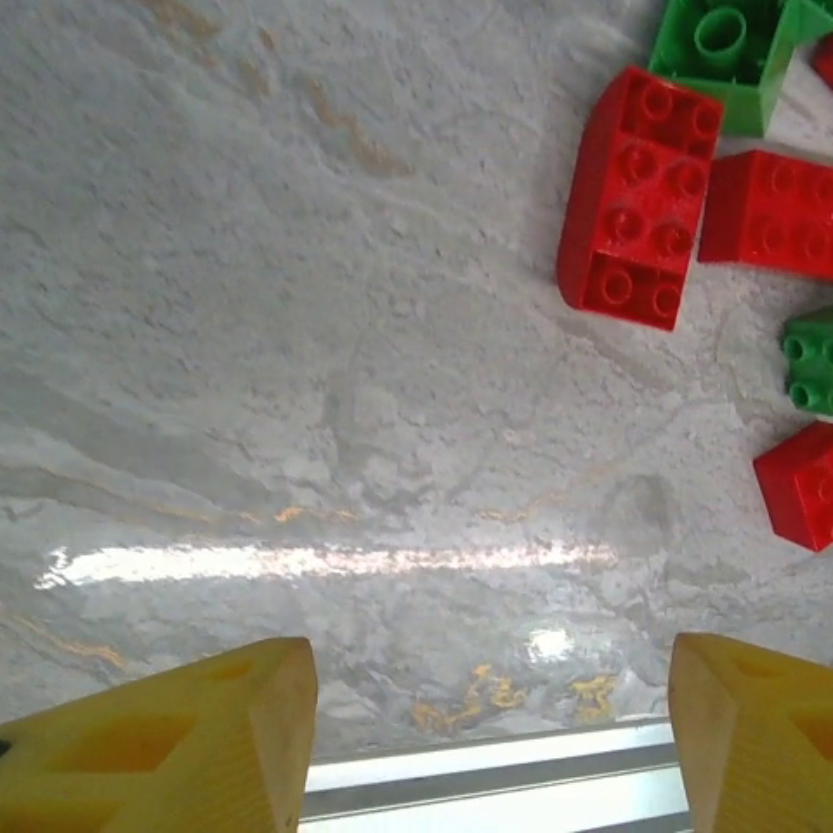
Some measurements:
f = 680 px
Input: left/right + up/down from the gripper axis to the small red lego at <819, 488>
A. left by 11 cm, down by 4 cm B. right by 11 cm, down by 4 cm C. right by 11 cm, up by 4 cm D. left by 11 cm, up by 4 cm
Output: B
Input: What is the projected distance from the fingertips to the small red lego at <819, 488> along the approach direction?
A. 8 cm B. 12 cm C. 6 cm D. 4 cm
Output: B
